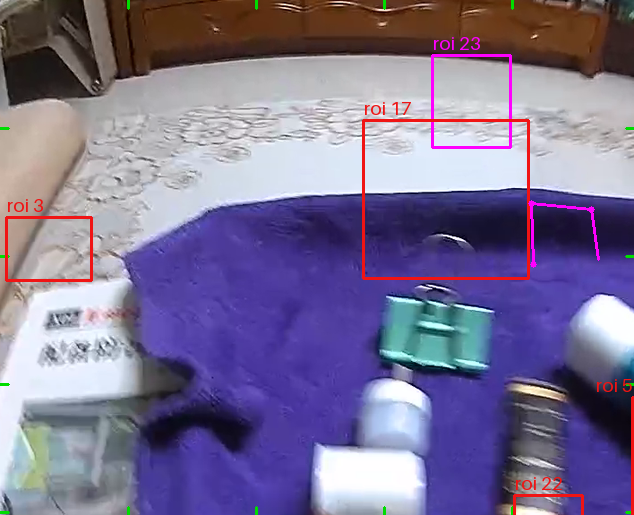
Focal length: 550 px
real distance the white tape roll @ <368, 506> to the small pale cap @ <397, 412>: 0.04m
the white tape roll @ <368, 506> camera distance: 0.15m
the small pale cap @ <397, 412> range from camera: 0.18m
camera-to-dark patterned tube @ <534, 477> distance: 0.17m
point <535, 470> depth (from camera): 0.17m
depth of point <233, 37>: 1.86m
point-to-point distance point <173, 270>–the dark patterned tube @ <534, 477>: 0.16m
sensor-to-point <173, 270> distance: 0.23m
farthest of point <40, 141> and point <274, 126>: point <274, 126>
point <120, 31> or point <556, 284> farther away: point <120, 31>
